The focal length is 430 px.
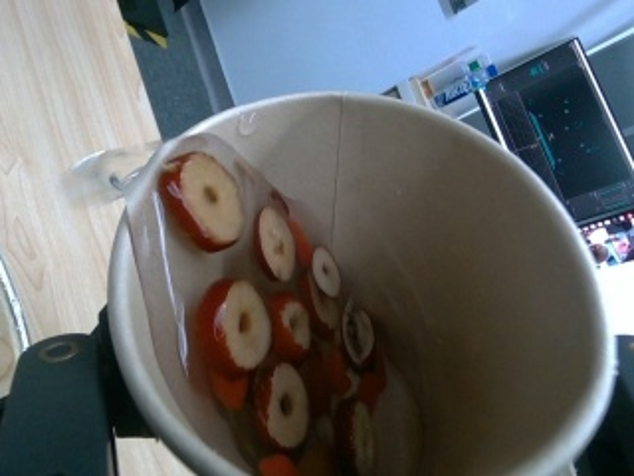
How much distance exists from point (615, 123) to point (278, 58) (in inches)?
45.65

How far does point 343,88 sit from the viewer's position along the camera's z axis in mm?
1456

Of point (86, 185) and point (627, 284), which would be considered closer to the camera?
point (86, 185)

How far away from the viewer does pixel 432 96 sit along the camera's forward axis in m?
1.446

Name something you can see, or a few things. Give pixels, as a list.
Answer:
- cup (484, 246)
- clear plastic bag (155, 246)

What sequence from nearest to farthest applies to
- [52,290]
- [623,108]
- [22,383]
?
1. [22,383]
2. [52,290]
3. [623,108]

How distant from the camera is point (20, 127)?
0.355 m

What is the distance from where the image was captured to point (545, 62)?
1.533 m

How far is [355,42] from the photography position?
4.637 feet

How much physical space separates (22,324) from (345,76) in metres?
1.400

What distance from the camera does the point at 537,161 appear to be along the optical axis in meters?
1.600

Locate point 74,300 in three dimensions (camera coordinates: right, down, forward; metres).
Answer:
(-0.203, 0.052, 0.345)

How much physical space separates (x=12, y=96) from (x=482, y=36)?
4.073 feet

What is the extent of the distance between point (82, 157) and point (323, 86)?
1201 millimetres

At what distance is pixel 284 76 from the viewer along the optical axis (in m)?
1.546

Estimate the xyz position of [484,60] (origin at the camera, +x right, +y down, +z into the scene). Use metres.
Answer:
(0.512, -0.545, 1.352)

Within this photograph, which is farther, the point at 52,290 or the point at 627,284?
the point at 627,284

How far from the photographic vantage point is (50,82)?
15.57 inches
